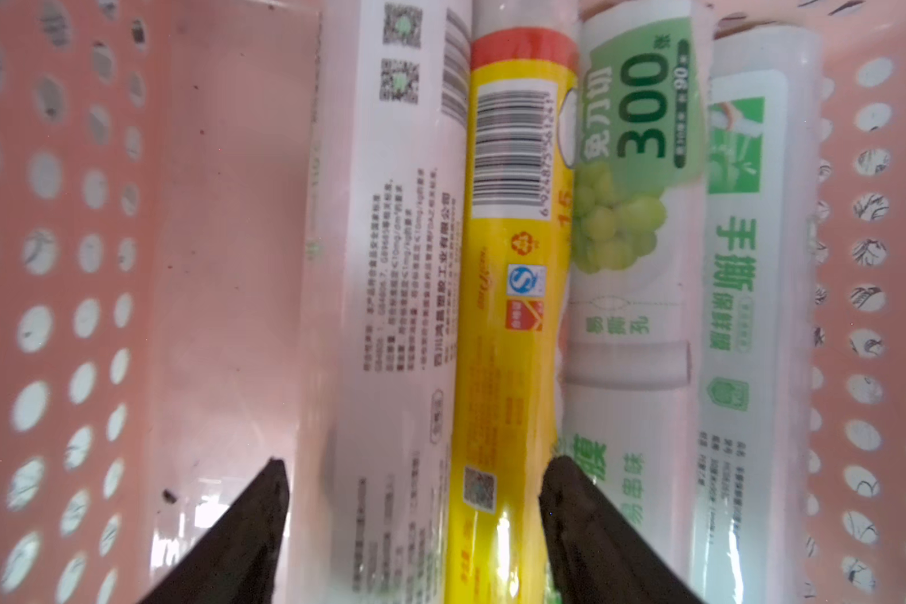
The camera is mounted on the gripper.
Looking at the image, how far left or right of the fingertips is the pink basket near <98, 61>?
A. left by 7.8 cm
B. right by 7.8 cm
A
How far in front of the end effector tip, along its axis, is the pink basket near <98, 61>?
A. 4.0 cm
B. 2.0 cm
A
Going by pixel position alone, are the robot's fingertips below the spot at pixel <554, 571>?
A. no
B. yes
A
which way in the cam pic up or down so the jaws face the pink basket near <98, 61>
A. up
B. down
A
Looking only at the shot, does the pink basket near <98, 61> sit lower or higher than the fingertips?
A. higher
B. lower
A
